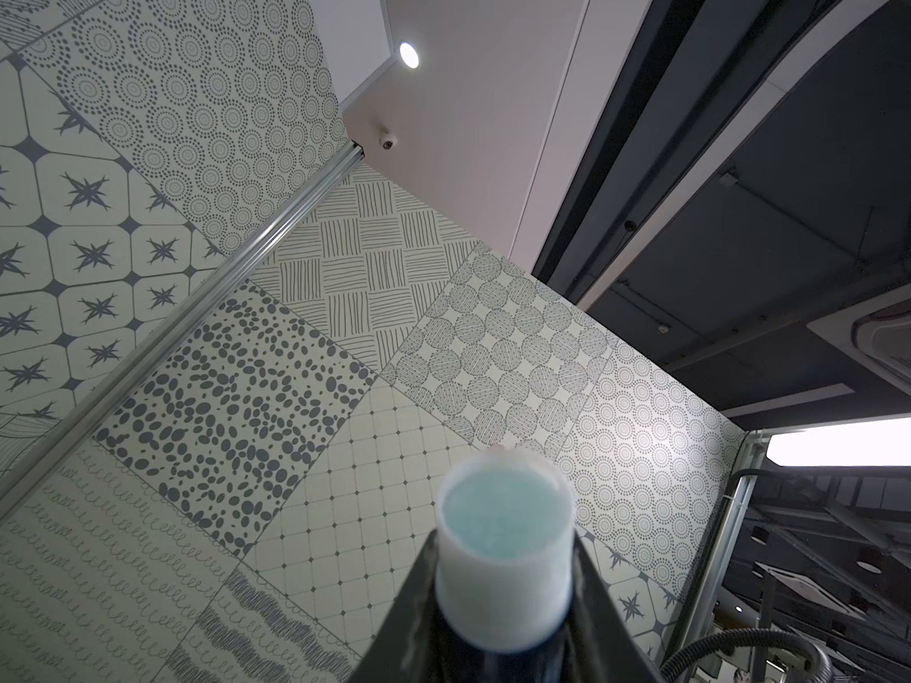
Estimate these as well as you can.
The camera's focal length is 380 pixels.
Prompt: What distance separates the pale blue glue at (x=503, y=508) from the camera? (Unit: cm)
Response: 6.6 cm

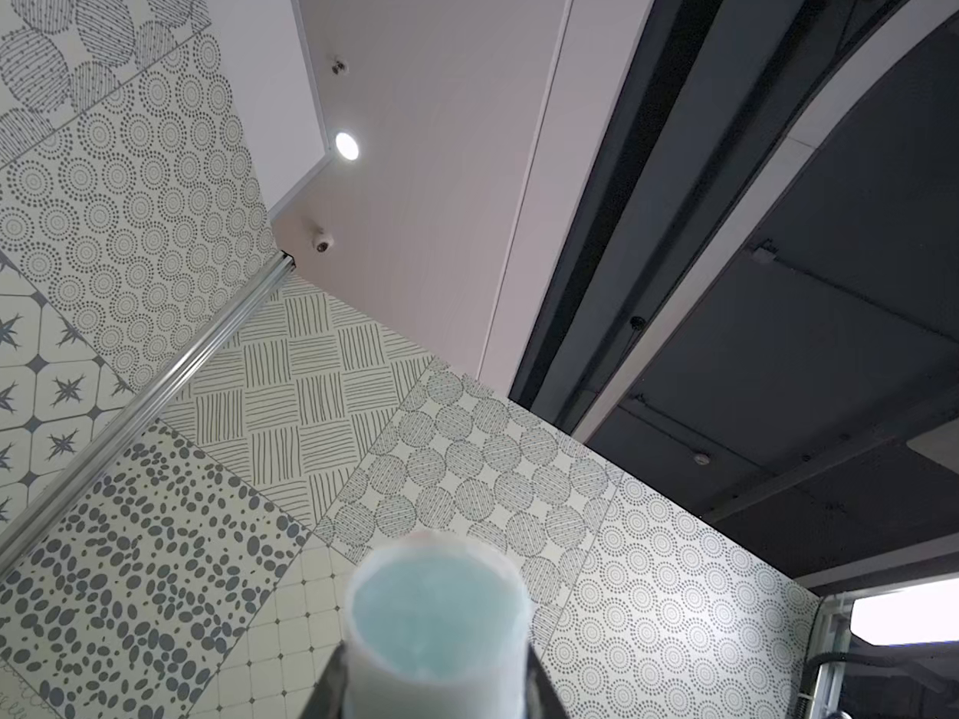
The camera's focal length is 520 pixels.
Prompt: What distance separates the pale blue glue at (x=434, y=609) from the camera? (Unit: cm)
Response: 6.6 cm

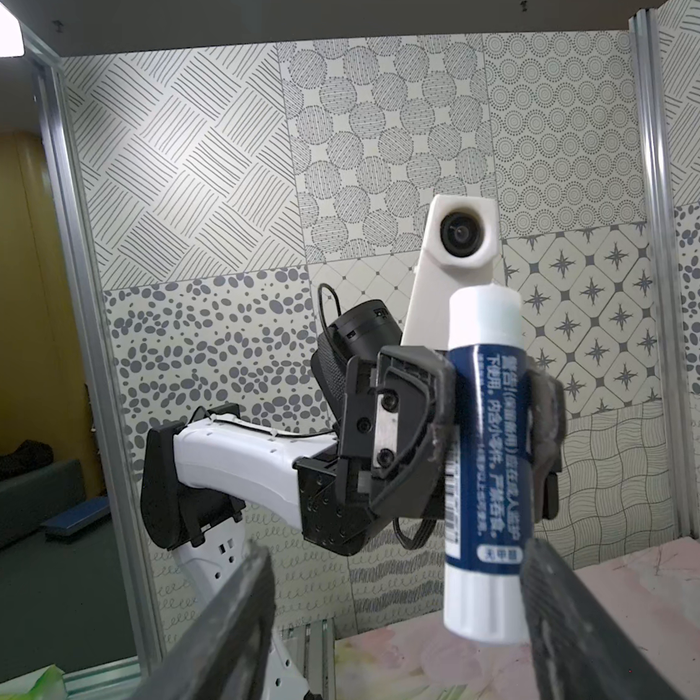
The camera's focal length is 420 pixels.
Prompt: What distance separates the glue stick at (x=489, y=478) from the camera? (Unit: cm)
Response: 10.9 cm

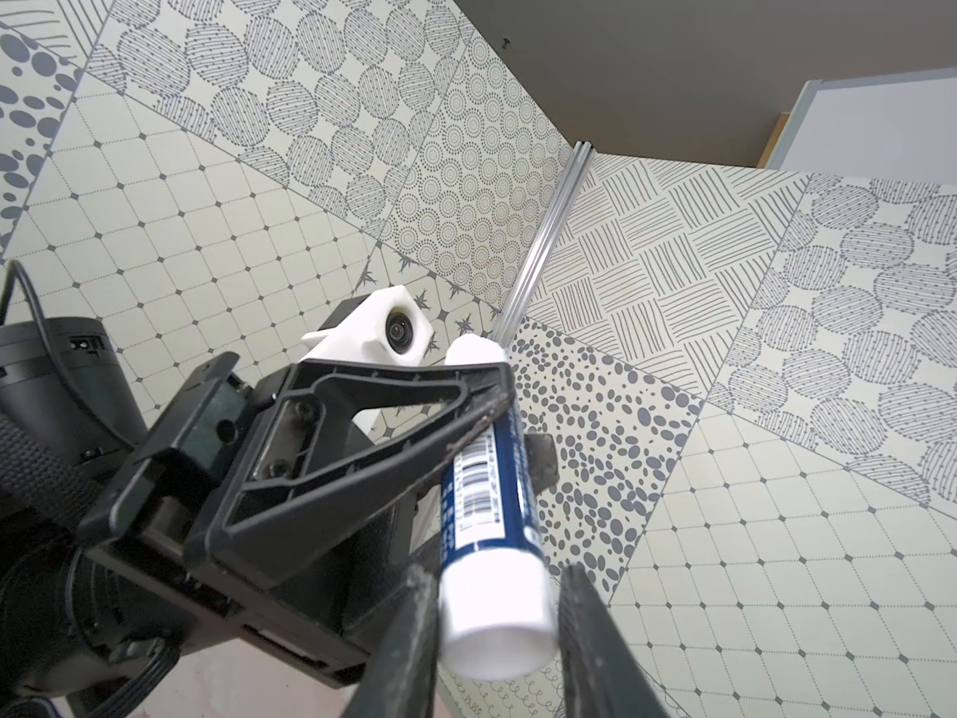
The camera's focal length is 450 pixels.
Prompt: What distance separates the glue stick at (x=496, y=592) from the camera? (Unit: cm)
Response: 9.0 cm

